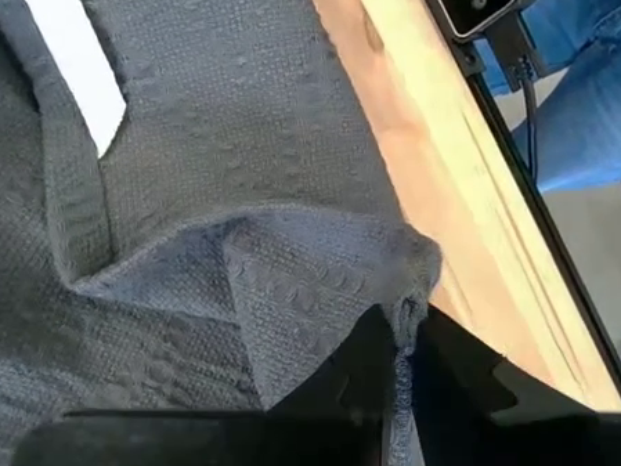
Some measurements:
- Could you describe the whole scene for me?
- Grey knitted-looking fabric with a white strip on it lies over a light wooden surface, and black gripper jaws at the bottom are holding a fold of it. Beyond the wood's dark edge, there is a black device with a cable, and someone's blue jeans are partly in view.
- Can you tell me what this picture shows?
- A black gripper is pinching a fold of grey textured fabric near the edge of a wooden surface.
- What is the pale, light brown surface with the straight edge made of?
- It looks like wood.
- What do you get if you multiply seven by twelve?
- Eighty-four
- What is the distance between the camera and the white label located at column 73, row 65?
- 15.6 cm
